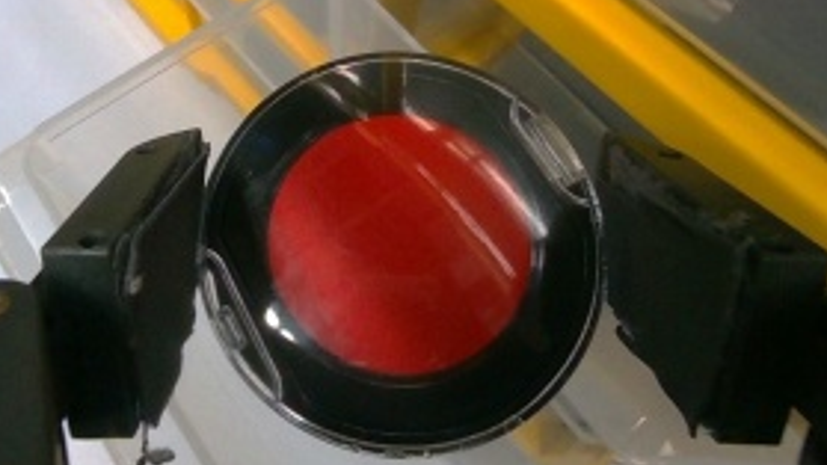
- Any idea how wide the round disc located at [398, 247] is? Tell me briefly.
- Looks like 1.9 inches.
- what is distance of the round disc located at [398, 247] to the camera
Answer in a sentence.
- I'd say 3.2 inches.
